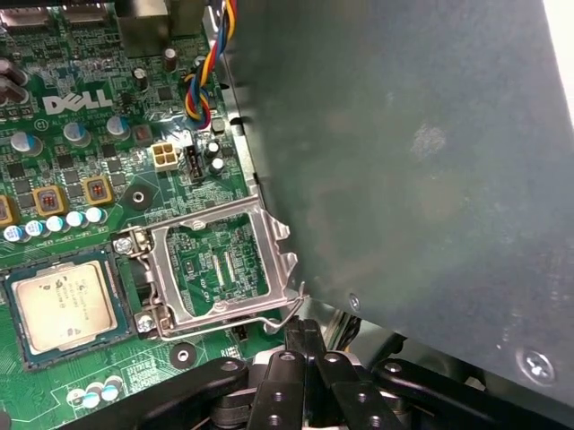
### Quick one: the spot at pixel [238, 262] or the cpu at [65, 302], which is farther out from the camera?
the spot at pixel [238, 262]

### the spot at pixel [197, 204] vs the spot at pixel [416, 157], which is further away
the spot at pixel [197, 204]

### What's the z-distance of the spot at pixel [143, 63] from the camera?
0.164 m

